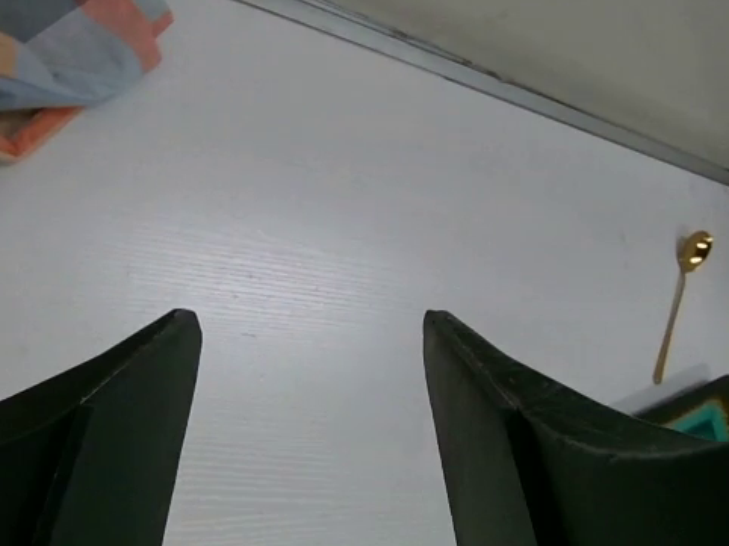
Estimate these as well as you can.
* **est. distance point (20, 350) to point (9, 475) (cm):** 33.1
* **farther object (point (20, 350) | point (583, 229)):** point (583, 229)
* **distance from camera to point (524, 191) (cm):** 60.8
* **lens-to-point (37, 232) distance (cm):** 36.3
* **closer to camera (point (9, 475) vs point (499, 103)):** point (9, 475)
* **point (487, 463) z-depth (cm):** 9.5
